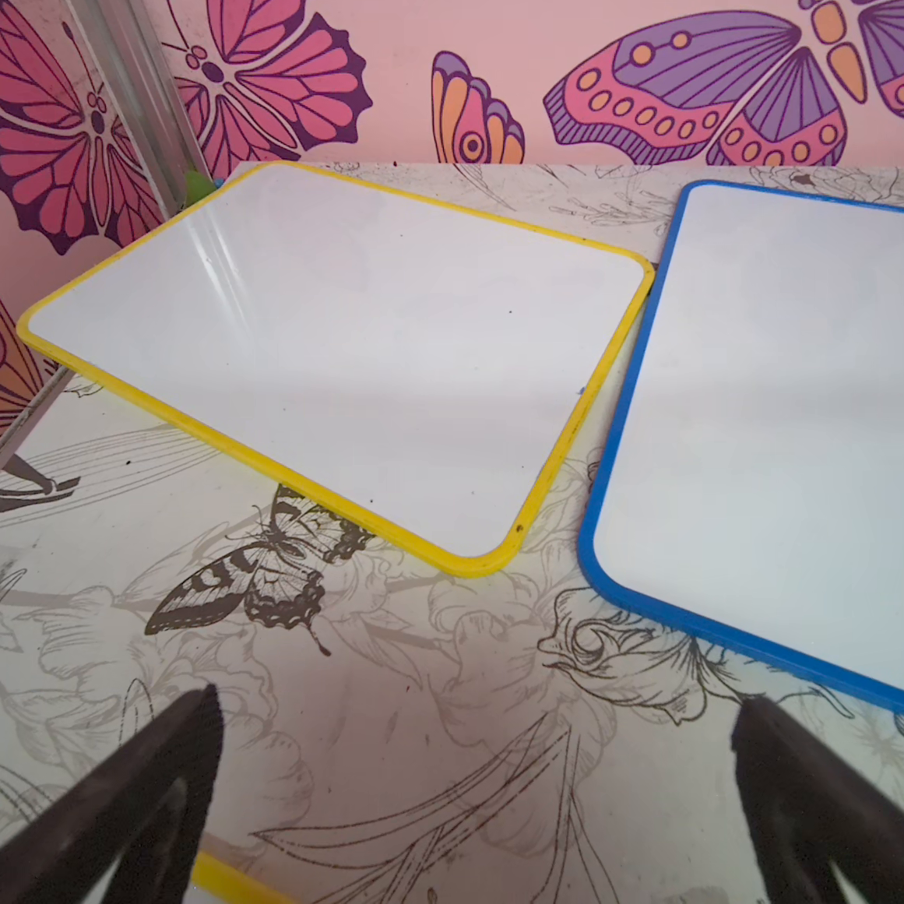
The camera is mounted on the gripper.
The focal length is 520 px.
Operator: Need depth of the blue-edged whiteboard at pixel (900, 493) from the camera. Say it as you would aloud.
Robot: twenty centimetres
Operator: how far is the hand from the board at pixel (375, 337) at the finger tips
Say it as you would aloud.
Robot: twenty centimetres
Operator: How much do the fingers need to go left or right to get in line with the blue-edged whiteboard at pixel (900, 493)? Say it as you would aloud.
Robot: seventeen centimetres right
